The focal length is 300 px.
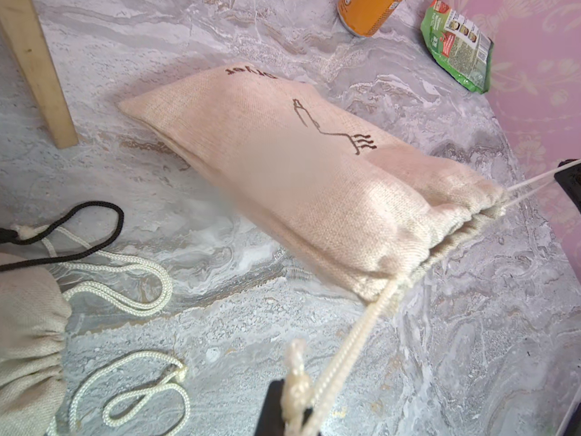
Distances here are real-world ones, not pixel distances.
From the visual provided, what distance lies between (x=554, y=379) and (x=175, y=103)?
564 mm

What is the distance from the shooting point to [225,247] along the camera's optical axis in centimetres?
26.2

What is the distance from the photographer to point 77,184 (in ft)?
0.739

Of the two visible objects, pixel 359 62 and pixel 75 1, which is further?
pixel 359 62

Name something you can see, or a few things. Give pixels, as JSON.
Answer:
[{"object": "beige pouch", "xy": [279, 176]}]

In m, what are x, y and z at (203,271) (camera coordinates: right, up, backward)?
(-0.072, -0.042, -0.249)

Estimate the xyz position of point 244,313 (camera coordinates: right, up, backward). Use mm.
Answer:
(-39, -75, -255)

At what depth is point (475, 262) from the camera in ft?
1.328

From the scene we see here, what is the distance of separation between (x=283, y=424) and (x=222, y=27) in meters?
0.348

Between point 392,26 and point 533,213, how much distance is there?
0.360 m

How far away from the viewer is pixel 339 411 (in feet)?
0.883

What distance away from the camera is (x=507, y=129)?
0.584 metres

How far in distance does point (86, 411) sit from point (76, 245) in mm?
104

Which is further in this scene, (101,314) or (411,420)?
(411,420)

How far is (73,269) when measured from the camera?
210 millimetres

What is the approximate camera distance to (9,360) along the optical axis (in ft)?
0.506

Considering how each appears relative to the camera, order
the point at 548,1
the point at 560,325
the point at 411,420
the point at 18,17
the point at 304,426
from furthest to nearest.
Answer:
the point at 548,1
the point at 560,325
the point at 411,420
the point at 18,17
the point at 304,426

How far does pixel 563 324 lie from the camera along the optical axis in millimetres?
456
